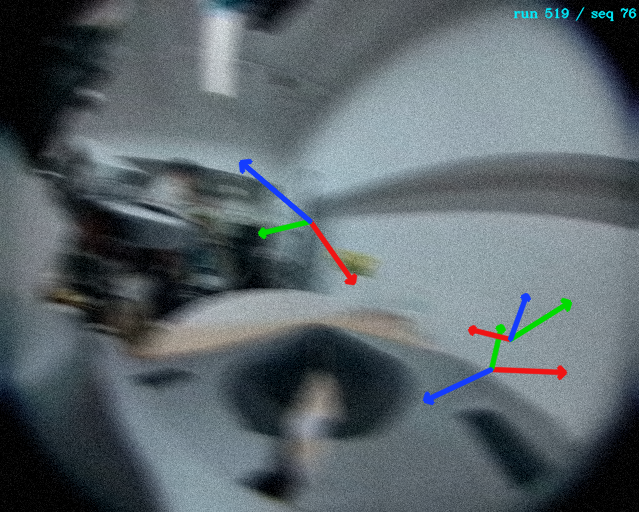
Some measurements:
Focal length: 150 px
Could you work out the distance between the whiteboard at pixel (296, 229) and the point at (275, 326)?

roughly 1.03 meters

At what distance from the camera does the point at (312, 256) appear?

roughly 1.80 meters

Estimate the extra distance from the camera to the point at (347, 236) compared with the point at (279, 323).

roughly 0.72 meters

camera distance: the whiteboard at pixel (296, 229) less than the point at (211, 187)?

yep

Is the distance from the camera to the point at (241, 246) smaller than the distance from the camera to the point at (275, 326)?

nope

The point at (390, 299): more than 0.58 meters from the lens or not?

yep

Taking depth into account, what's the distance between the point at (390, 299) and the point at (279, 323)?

roughly 0.64 meters

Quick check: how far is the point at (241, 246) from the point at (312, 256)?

roughly 0.85 meters

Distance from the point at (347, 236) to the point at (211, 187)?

roughly 5.97 meters

